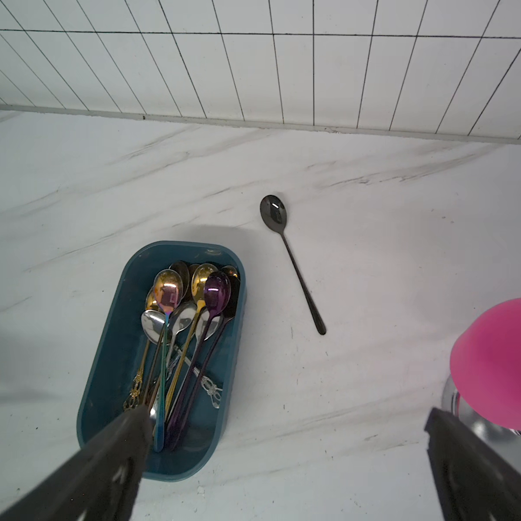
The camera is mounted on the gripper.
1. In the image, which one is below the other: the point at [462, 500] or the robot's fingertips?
The point at [462, 500]
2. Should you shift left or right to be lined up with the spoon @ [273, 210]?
Left
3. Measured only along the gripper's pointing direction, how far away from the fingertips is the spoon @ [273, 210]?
364 mm
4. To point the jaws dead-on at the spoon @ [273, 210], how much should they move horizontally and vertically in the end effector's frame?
23 mm to the left; 46 mm down
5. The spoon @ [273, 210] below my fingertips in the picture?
No
